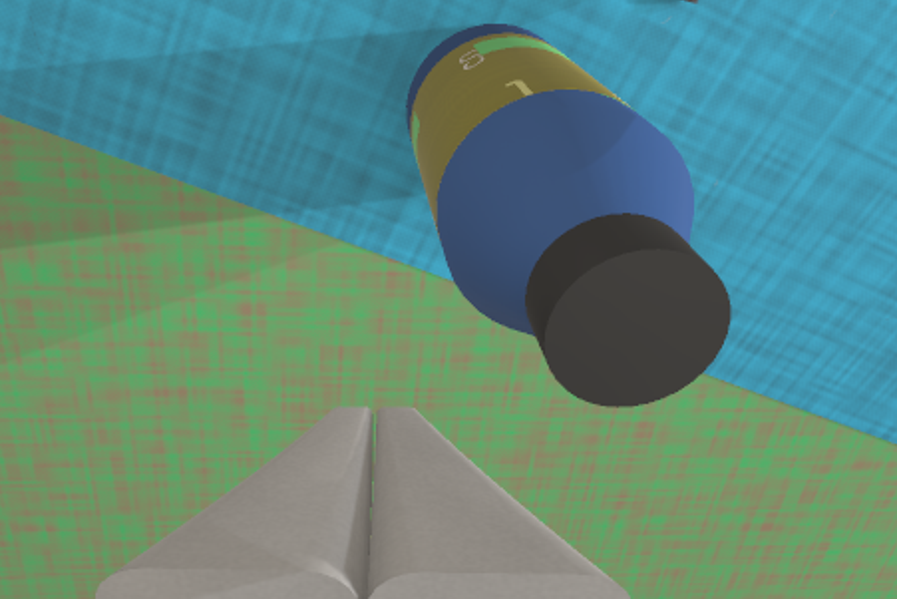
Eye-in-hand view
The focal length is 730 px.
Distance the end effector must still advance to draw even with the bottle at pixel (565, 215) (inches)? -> 0.6 inches.
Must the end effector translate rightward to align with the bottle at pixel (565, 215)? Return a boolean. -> True
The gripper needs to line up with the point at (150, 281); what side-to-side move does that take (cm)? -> Left by 7.9 centimetres.
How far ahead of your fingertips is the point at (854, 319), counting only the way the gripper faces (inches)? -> 5.3 inches.
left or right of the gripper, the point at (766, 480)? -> Right.
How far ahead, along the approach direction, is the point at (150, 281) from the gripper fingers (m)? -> 0.116 metres.
